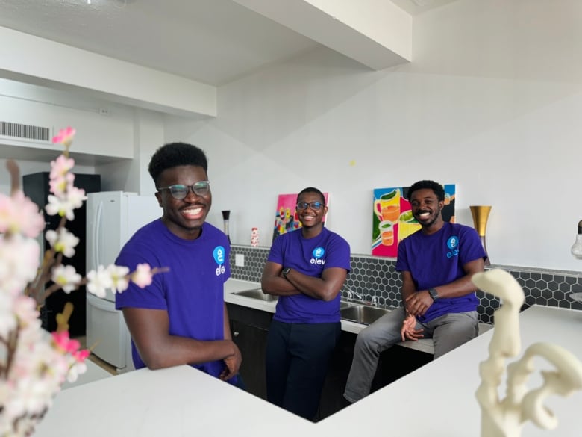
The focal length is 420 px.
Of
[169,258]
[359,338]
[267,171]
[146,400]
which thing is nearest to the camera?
[146,400]

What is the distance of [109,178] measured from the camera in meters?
5.28

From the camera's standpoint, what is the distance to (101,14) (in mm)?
2691

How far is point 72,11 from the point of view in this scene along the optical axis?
104 inches

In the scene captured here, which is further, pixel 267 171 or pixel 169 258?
pixel 267 171

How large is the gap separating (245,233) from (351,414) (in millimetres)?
2960

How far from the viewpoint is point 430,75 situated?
2605 mm

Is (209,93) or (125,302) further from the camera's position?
(209,93)

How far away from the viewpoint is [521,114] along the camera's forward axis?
2264mm

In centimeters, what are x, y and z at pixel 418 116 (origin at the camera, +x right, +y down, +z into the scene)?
(81, -65, 266)

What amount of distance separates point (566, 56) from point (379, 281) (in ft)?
5.34

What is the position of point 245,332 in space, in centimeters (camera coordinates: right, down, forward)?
(-32, 81, 294)

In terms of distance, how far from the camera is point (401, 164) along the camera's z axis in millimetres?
2736

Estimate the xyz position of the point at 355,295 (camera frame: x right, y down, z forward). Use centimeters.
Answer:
(45, 54, 291)

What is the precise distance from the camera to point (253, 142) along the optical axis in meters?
3.79

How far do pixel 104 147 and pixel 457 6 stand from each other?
3.75 metres

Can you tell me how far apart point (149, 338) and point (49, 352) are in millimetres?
860

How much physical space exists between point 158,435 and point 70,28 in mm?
2973

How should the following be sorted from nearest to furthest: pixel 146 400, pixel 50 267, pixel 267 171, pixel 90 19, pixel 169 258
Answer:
pixel 50 267
pixel 146 400
pixel 169 258
pixel 90 19
pixel 267 171

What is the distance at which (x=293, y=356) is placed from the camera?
2066mm

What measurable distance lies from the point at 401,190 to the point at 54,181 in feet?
8.09

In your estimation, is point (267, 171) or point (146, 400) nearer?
point (146, 400)

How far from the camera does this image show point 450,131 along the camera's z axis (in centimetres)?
252
